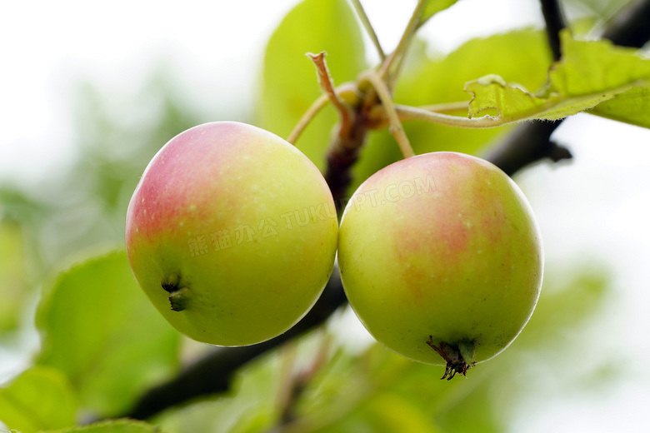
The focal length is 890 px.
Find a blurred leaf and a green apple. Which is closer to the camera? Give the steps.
Blurred leaf: at (448, 88), depth ~ 27.0 cm
Green apple: at (442, 259), depth ~ 17.0 cm
Depths: 17.0 < 27.0
Closer to the camera: green apple
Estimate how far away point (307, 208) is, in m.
0.178
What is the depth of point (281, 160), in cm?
18.0
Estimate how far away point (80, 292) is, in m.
0.251
